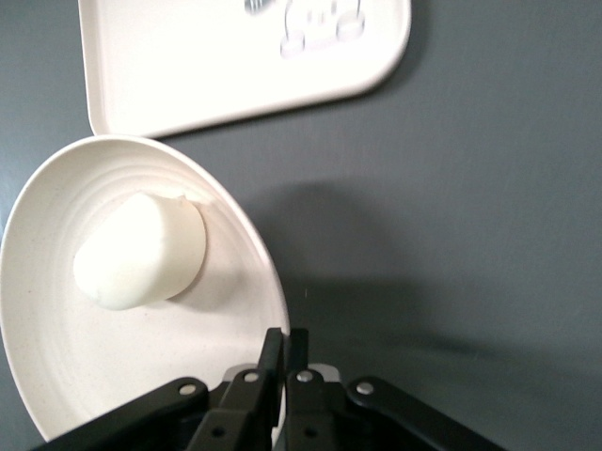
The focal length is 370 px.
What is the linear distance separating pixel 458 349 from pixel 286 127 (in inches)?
6.70

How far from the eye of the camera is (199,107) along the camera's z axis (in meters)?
0.274

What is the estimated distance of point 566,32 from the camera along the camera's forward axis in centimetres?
16.3

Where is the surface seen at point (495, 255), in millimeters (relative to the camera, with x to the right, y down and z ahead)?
(98, 14, 185)

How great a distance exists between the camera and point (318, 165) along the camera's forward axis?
0.760ft

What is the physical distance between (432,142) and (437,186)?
0.079 feet

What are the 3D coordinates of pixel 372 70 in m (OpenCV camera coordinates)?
(0.039, -0.088, 0.204)

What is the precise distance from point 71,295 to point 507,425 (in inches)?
10.12

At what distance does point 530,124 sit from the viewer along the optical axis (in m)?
0.172

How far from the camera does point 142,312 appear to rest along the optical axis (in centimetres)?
20.3

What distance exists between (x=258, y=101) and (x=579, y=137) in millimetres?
183

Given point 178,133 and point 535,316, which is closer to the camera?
point 535,316

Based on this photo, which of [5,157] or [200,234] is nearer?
[200,234]

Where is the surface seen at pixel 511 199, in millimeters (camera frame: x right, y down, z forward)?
(103, -14, 179)

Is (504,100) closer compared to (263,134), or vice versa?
(504,100)

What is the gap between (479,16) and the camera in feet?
0.588

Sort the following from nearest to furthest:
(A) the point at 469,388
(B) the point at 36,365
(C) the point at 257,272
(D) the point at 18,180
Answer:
(C) the point at 257,272
(A) the point at 469,388
(B) the point at 36,365
(D) the point at 18,180

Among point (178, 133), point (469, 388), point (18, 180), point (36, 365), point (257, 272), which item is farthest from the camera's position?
point (18, 180)

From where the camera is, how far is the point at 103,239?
0.161m

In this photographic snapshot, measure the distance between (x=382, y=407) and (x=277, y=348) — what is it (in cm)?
5.3

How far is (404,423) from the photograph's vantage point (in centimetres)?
9.3

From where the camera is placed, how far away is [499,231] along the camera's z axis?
7.22 inches

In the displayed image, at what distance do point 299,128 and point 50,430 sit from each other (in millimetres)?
234
